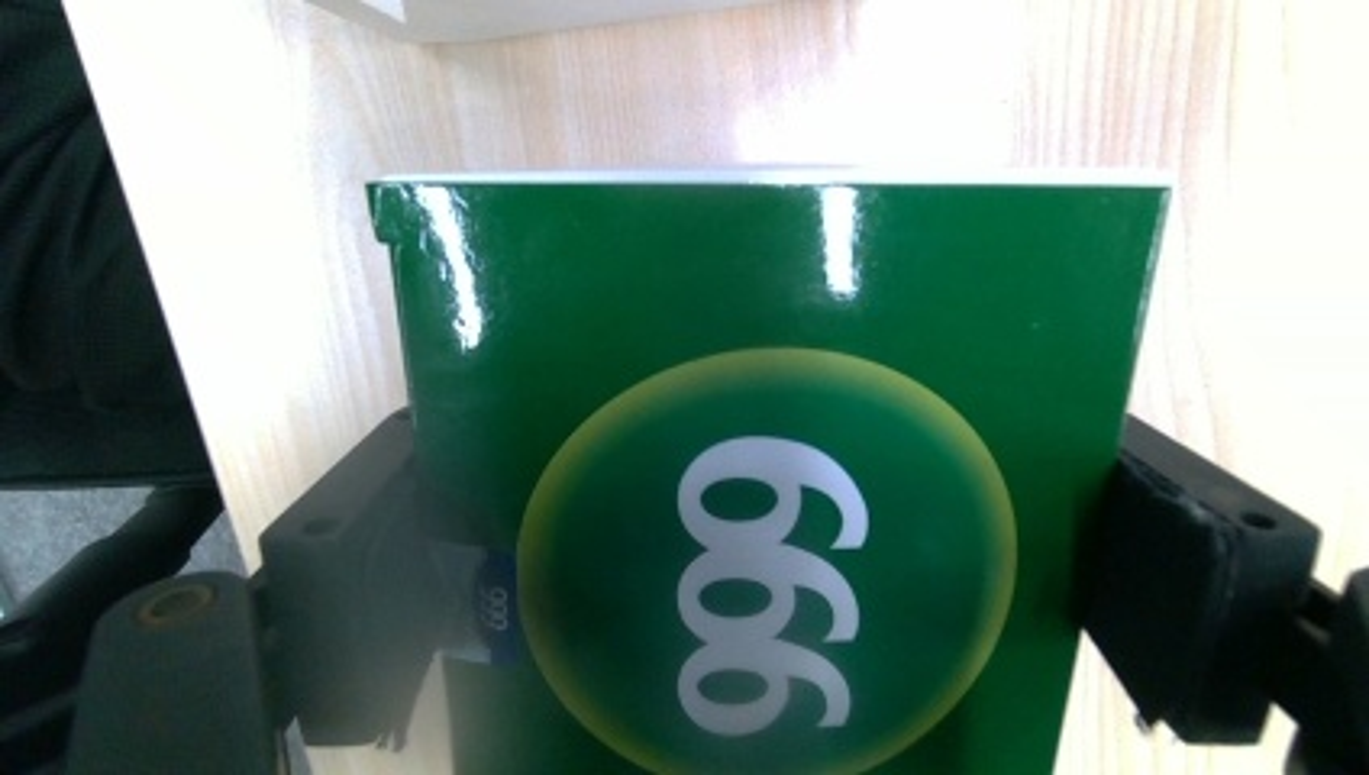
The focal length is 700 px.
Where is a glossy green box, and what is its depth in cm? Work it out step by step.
Location: (773, 372)
Edge pixels: (426, 470), (1107, 474)
Size in pixels = sqrt((1107 - 426)**2 + (474 - 470)**2) = 681 px
Actual size ~ 7.4 cm
Distance from the camera = focal length * actual size / size in pixels = 700 * 7.4 / 681 = 7.6 cm
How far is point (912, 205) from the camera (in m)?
0.067
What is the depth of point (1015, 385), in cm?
7.2
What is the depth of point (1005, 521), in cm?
7.7
